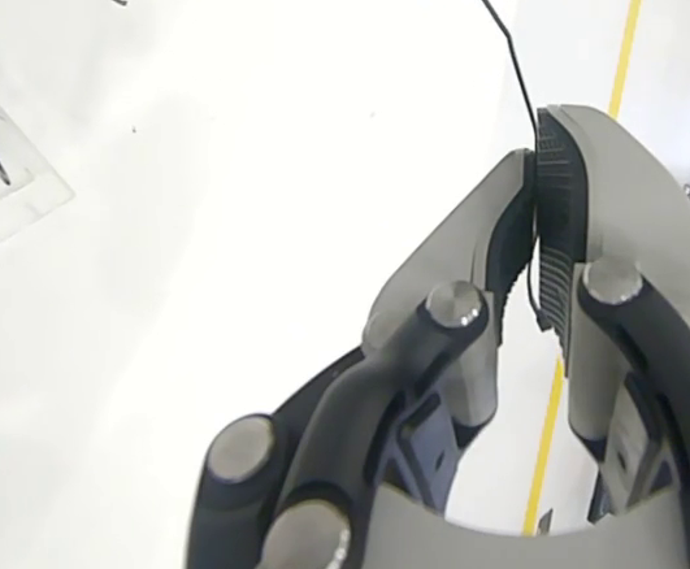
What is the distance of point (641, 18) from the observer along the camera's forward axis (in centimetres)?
203.6

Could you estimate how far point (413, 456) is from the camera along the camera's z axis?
0.279 feet

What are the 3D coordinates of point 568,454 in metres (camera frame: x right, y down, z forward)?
(0.998, 0.756, 2.654)

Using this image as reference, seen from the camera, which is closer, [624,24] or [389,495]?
[389,495]

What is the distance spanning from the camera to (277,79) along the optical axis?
0.44m

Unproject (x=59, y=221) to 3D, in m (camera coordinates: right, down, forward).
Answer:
(-0.152, -0.043, 0.396)

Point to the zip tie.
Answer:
(515, 53)

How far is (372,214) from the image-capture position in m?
0.54

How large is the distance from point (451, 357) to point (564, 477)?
291.4cm

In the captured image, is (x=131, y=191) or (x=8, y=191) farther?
(x=131, y=191)

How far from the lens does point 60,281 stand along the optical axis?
41.0cm

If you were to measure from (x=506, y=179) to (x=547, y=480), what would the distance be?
8.990 feet

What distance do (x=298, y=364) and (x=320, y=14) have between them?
0.29 meters

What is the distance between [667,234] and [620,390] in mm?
26

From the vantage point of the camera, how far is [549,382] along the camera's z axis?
2343 mm

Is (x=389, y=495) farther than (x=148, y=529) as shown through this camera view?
No

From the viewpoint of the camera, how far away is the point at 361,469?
0.249 ft

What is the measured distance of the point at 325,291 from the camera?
53.9cm
